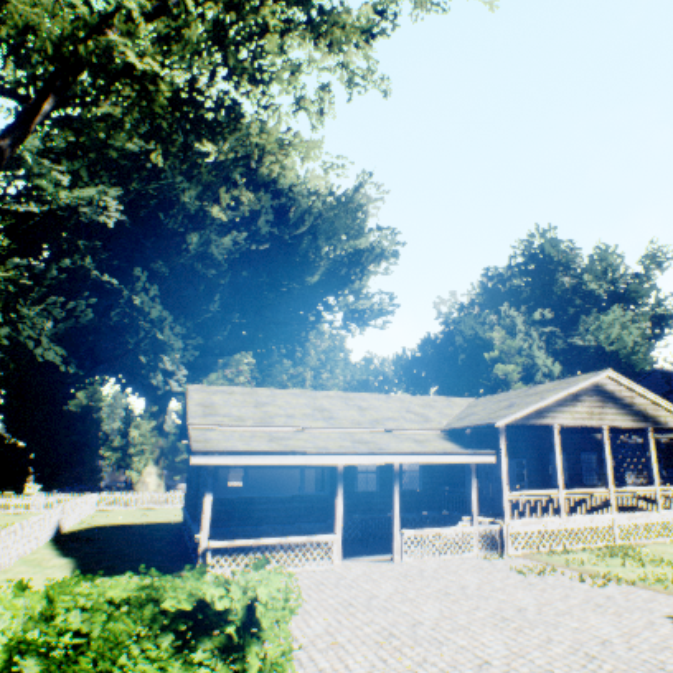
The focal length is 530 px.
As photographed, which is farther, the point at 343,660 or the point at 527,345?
the point at 527,345

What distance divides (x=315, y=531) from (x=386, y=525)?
3.48m

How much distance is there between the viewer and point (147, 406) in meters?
50.9

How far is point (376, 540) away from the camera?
72.7 feet

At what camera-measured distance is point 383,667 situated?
8539mm

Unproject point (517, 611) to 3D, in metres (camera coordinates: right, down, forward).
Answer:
(3.94, 5.88, 11.24)

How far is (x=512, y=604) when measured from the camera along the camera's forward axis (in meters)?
11.8

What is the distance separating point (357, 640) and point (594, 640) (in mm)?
4240

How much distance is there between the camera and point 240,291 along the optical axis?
50474 millimetres

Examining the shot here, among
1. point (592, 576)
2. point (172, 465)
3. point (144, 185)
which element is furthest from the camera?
point (172, 465)

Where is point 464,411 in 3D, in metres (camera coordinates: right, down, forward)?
(6.47, 3.67, 25.77)

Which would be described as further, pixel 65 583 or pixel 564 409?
pixel 564 409

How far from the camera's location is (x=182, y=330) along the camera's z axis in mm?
45616

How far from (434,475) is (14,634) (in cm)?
1937

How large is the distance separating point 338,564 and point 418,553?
273 centimetres

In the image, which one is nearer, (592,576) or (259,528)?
(592,576)

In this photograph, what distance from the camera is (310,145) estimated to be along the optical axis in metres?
14.3

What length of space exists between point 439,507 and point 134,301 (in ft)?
98.3

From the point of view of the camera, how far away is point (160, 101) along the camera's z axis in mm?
10104

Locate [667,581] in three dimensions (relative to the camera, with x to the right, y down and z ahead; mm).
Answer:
(8841, 6514, 13297)

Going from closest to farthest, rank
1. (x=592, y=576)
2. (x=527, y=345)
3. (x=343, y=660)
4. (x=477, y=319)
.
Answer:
1. (x=343, y=660)
2. (x=592, y=576)
3. (x=527, y=345)
4. (x=477, y=319)

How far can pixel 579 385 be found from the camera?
19963 millimetres

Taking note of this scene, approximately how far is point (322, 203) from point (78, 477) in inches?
1808
